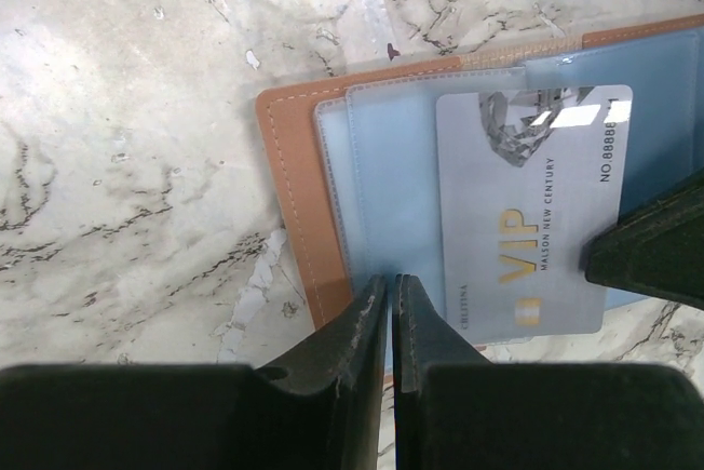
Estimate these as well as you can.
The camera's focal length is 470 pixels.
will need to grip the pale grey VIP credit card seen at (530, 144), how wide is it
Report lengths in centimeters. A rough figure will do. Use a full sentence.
For the pale grey VIP credit card seen at (530, 144), the width is 5 centimeters.
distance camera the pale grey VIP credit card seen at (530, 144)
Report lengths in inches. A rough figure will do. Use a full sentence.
From where the picture was taken, the pale grey VIP credit card seen at (530, 144) is about 5 inches away.
